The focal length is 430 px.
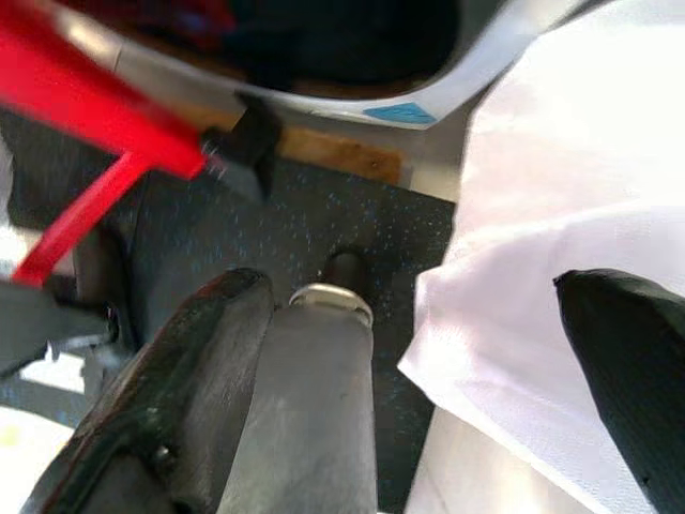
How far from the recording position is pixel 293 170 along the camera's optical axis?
60.5 centimetres

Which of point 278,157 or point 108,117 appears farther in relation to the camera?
point 278,157

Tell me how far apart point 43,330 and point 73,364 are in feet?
0.80

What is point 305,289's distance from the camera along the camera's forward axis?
281 mm

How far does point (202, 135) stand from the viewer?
0.56 meters

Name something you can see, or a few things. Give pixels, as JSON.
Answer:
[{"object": "white sheet", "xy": [558, 214]}]

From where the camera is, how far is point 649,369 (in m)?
0.07

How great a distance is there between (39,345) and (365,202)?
16.24 inches

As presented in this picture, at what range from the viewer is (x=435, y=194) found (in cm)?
76.7

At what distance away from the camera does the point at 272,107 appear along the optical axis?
66.9 cm

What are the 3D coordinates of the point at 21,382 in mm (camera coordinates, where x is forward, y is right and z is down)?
(631, -471, 191)

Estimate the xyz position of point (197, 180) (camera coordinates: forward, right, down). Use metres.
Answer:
(0.604, -0.204, -0.101)

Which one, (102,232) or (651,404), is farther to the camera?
(102,232)

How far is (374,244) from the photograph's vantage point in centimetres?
61.7

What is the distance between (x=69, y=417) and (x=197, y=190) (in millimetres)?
391

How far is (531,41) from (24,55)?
0.36 metres

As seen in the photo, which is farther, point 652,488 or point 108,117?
point 108,117

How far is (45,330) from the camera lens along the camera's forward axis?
425 millimetres
